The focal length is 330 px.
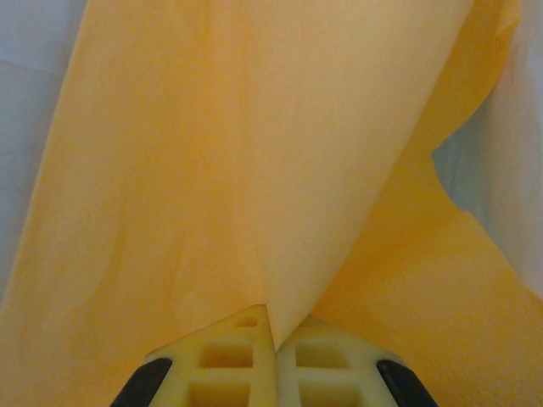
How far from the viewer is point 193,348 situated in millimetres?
68

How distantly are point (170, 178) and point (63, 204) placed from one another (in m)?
0.045

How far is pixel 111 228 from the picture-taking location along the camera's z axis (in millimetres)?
136

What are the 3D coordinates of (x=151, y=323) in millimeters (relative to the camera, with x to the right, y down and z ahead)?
(-47, 48, 131)

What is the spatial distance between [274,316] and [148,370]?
0.030 meters

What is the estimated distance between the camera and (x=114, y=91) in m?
0.144

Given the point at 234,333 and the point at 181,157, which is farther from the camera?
the point at 181,157

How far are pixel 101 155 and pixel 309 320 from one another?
0.112 meters

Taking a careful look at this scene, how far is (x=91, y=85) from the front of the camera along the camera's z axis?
0.144m

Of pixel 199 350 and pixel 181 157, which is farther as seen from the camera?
pixel 181 157

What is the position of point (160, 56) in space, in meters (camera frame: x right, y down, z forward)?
(-0.048, -0.064, 0.145)

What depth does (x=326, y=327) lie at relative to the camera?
7.7 centimetres

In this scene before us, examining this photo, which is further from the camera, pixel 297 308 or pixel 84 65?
pixel 84 65

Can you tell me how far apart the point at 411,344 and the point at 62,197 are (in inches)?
5.79

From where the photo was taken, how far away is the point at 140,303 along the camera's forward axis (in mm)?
132

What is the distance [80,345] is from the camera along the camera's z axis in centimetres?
12.9

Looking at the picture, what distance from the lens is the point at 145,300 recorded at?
0.432 ft
